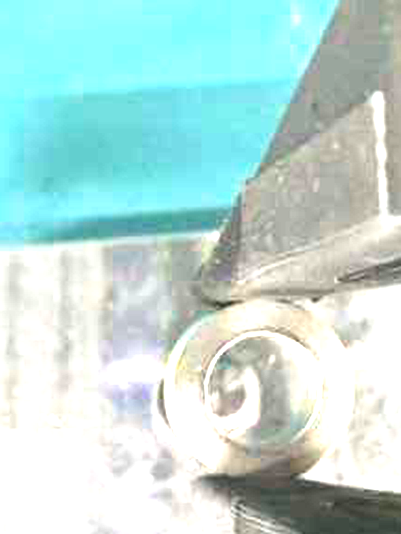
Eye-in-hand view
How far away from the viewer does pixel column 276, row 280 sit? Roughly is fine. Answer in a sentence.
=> Its depth is about 132 millimeters.
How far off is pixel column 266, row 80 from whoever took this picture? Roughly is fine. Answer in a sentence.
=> Pixel column 266, row 80 sits about 275 millimeters away.
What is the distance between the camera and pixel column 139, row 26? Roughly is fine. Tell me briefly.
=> 276 millimeters, roughly.
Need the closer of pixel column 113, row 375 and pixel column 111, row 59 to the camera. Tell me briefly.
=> Should be pixel column 113, row 375.
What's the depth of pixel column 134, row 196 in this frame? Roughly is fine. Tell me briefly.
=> Close to 269 millimeters.
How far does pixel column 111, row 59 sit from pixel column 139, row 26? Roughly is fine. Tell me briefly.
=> Close to 10 millimeters.
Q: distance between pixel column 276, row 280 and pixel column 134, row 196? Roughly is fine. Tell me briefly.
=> Around 141 millimeters, point to point.
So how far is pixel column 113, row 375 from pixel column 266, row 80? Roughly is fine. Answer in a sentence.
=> That's roughly 80 millimeters.
